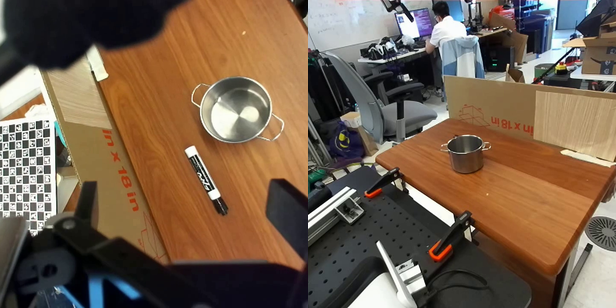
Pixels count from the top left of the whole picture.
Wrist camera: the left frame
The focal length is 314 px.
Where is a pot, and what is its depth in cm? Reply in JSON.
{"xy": [235, 110], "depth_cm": 51.1}
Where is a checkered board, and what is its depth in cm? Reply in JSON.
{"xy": [22, 171], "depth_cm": 71.9}
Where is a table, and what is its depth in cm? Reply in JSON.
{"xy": [264, 169], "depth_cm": 49.1}
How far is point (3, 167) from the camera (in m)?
0.75
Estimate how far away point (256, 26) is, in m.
0.51
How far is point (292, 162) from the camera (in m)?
0.47
